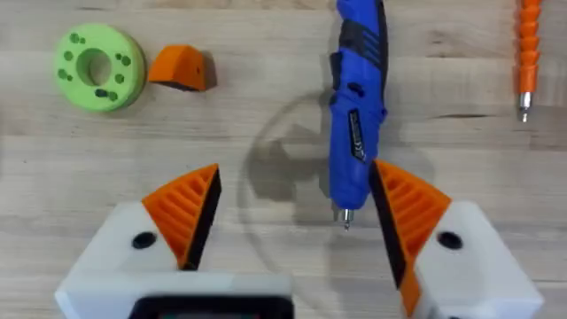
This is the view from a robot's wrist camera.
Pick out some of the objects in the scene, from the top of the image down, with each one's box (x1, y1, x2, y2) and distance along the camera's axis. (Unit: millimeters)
1. blue electric screwdriver: [329, 0, 388, 230]; 300 mm
2. orange plastic part: [519, 0, 541, 93]; 310 mm
3. green plastic ring: [55, 24, 145, 112]; 332 mm
4. orange plastic part: [149, 45, 206, 91]; 281 mm

